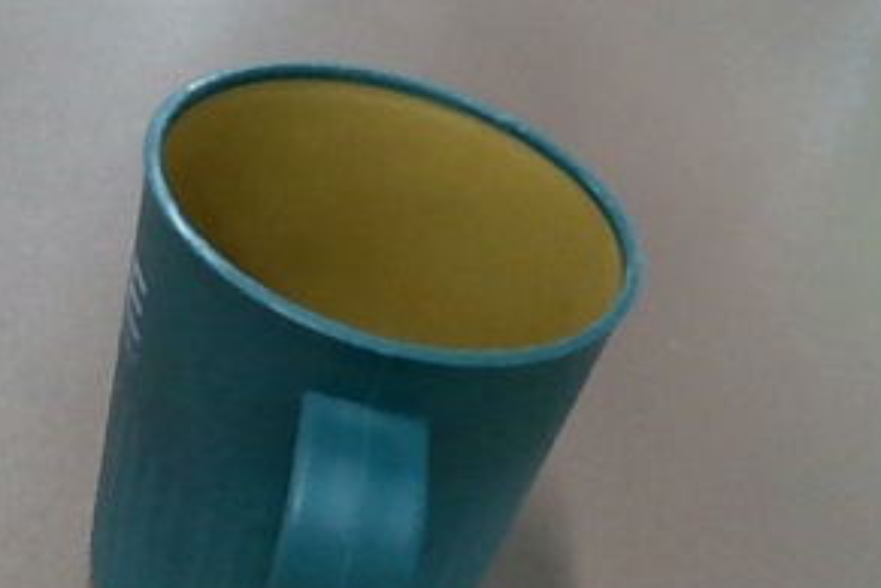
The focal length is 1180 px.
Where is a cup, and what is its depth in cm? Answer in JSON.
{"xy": [379, 280], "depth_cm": 23.0}
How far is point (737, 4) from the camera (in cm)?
62.1
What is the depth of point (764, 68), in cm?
55.5
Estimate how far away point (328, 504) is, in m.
0.14
